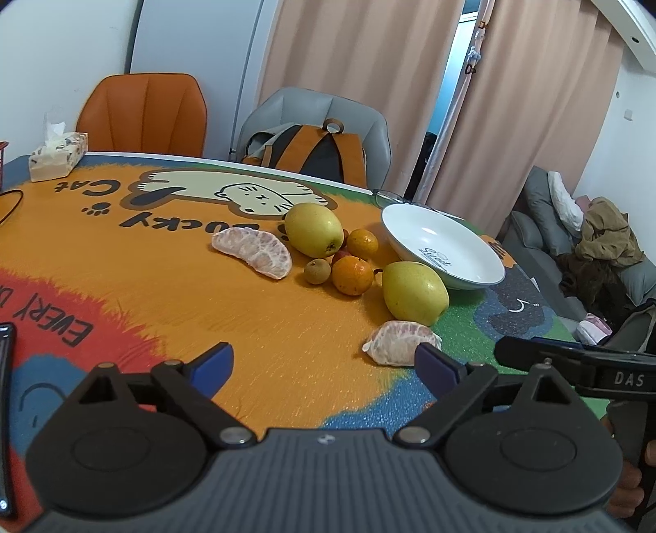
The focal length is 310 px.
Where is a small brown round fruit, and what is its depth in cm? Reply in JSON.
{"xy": [317, 271], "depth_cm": 31.0}
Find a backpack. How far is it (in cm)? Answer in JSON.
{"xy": [301, 149], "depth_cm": 79.6}
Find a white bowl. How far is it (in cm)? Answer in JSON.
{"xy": [424, 235], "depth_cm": 47.9}
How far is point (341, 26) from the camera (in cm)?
116.7
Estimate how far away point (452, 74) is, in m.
1.374
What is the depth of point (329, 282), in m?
0.333
